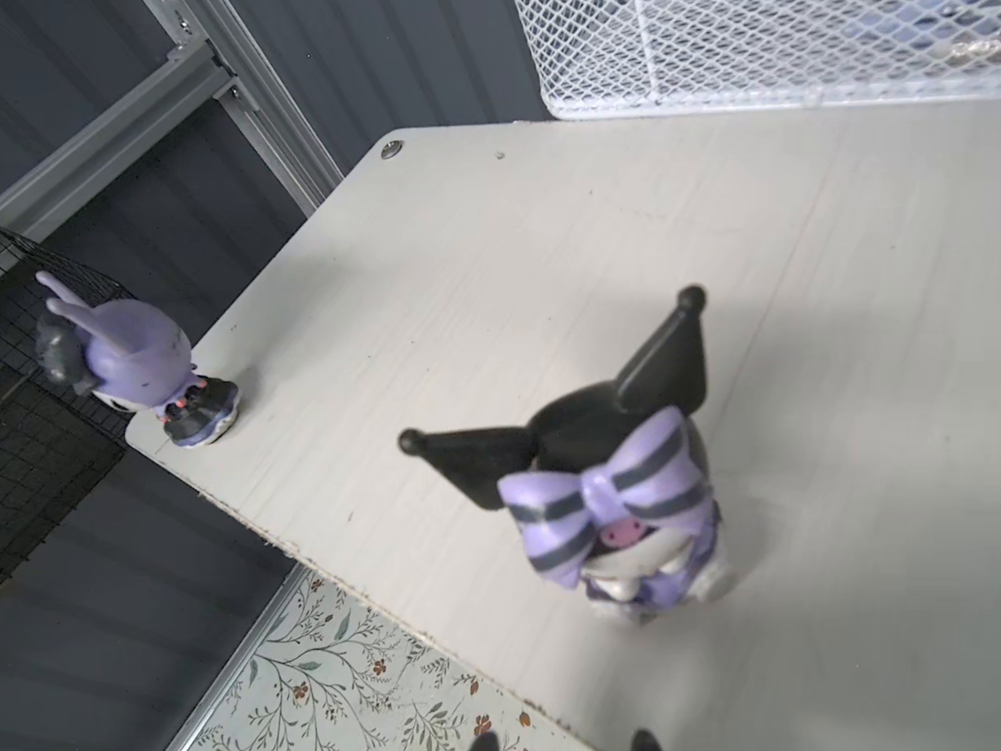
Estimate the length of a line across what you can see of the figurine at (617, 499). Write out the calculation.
True size ≈ 4.5 cm
Endpoints: (565, 395), (672, 607)
Size in the image = sqrt((672 - 565)^2 + (607 - 395)^2) = 237 px
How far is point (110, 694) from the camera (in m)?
0.57
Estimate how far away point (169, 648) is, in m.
0.60
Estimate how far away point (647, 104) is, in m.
0.22
